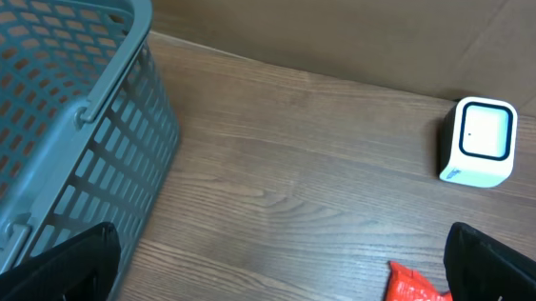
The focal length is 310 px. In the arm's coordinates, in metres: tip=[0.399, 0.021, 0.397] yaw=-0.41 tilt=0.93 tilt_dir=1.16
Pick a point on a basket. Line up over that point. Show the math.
Basket: pixel (76, 126)
Going straight down, the gripper lands at: (277, 279)
Gap right in the picture ≈ -0.175 m
Gap up in the picture ≈ 0.112 m
Picture right, in the arm's axes = (cos(yaw), sin(yaw)) = (cos(-0.41), sin(-0.41)) = (0.917, -0.399)
Picture up, in the arm's axes = (-sin(yaw), cos(yaw)) = (0.399, 0.917)
Move = gap right · picture right + gap up · picture up = -0.175 · (0.917, -0.399) + 0.112 · (0.399, 0.917) = (-0.116, 0.173) m
Target = tip + move = (0.399, 0.021) + (-0.116, 0.173) = (0.283, 0.194) m
Length of the move = √((-0.116)² + 0.173²) = 0.208 m
Lined up before the move (within 0.02 m)? 0.208 ≥ 0.02, so no
